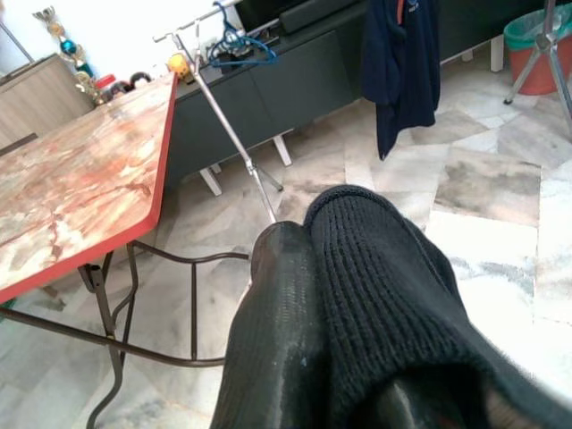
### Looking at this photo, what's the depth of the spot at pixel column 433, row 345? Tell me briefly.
I'd say 72 mm.

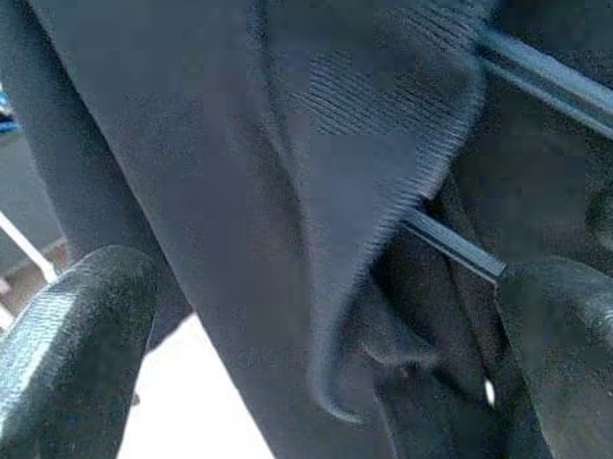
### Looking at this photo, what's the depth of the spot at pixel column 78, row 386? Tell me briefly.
I'd say 64 mm.

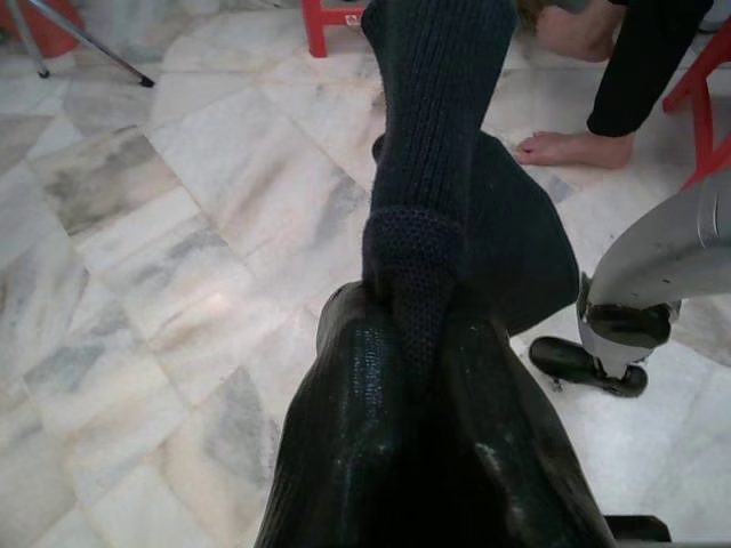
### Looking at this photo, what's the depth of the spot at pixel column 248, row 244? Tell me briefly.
I'd say 1042 mm.

